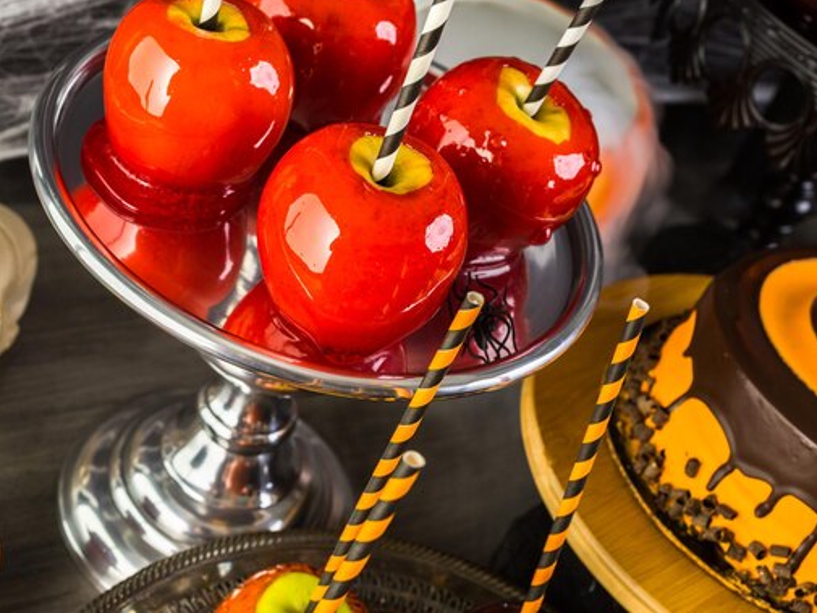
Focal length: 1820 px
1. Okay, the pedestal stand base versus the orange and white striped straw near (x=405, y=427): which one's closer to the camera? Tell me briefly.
Looks like the orange and white striped straw.
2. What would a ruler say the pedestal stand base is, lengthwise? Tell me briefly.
It's 0.123 m long.
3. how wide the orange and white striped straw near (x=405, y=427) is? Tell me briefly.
Close to 0.006 m.
